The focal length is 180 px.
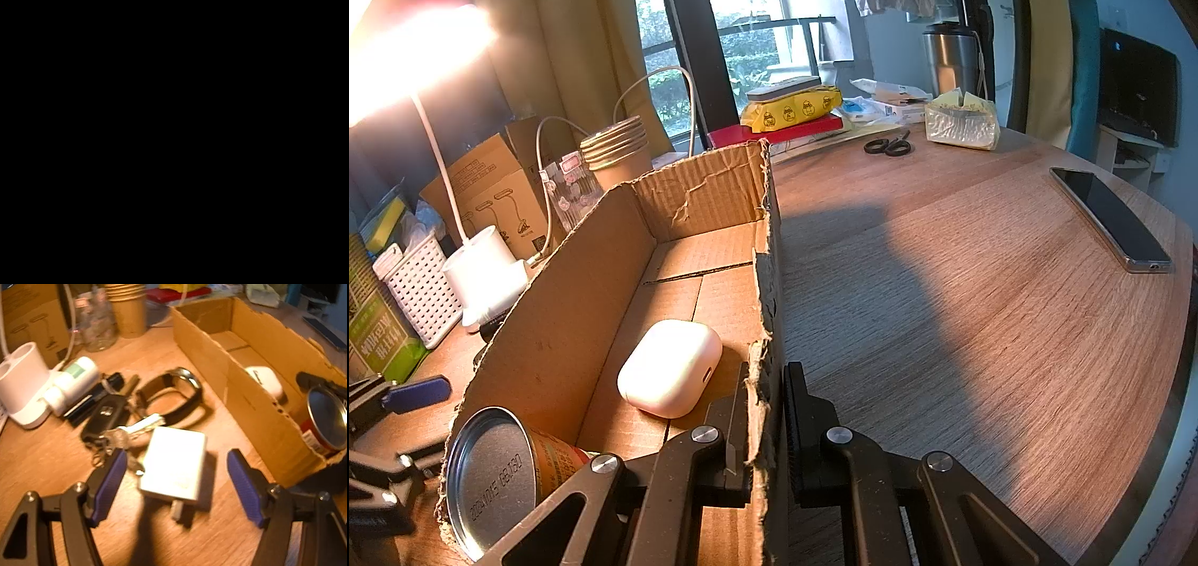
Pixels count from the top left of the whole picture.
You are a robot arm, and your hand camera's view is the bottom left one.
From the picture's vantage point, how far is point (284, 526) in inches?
2.04

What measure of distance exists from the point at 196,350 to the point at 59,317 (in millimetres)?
227

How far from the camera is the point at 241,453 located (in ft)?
0.348

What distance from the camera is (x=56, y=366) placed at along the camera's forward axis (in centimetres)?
24.8

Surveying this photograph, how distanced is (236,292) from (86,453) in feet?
2.105

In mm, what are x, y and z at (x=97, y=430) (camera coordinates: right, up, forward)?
(-74, -6, 165)

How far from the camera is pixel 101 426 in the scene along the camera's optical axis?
168mm

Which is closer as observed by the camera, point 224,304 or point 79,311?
point 79,311

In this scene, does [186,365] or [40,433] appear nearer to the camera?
[40,433]

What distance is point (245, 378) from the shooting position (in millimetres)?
131

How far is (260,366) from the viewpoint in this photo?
23.3 centimetres

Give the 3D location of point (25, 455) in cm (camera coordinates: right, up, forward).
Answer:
(-17.8, -4.2, 16.3)

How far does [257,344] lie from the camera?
0.241m

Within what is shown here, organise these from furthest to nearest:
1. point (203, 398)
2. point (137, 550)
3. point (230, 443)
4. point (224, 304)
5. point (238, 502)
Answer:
point (224, 304) → point (203, 398) → point (230, 443) → point (238, 502) → point (137, 550)

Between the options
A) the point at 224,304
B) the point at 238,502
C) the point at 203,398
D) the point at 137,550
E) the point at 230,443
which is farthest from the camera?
the point at 224,304

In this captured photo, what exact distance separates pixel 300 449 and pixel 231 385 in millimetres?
89

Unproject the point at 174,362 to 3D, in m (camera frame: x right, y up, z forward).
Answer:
(0.001, 0.090, 0.251)

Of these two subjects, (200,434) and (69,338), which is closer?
(200,434)

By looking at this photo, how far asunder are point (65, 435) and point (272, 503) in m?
0.204

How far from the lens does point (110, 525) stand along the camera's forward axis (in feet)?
0.424

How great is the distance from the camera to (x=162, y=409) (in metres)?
0.202

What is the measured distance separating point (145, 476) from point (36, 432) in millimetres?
166

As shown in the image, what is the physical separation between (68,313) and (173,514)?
44.6 centimetres
